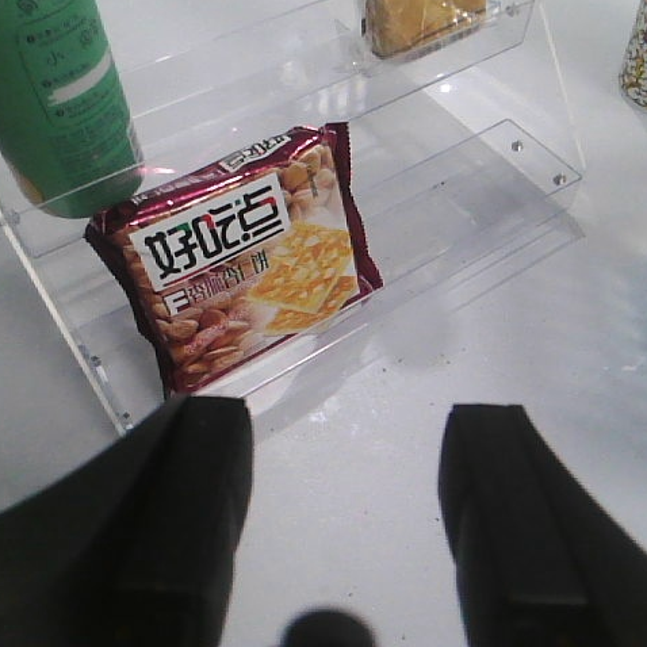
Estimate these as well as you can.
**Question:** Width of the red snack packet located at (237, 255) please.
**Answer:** Roughly 135 mm.

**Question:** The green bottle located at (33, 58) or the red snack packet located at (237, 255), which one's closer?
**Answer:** The green bottle.

